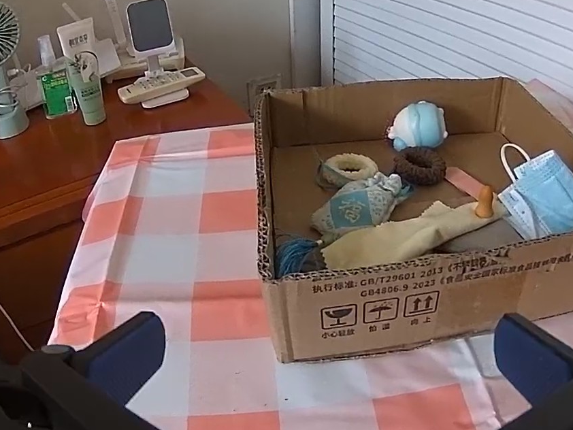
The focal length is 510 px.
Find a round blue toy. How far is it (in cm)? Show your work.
Location: (421, 125)
Edges: (389, 127), (445, 123)
Size in the image = √((445 - 389)² + (127 - 123)²) = 56 px
True size ≈ 5.3 cm
Depth = focal length · true size / size in the image = 510 · 5.3 / 56 = 48.3 cm
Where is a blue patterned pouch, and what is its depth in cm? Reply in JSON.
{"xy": [356, 207], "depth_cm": 37.1}
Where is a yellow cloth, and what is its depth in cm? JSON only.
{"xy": [404, 241], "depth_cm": 32.8}
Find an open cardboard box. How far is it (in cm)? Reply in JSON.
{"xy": [445, 312], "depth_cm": 29.5}
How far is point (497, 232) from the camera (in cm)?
35.3
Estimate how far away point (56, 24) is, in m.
0.80
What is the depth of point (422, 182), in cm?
42.8
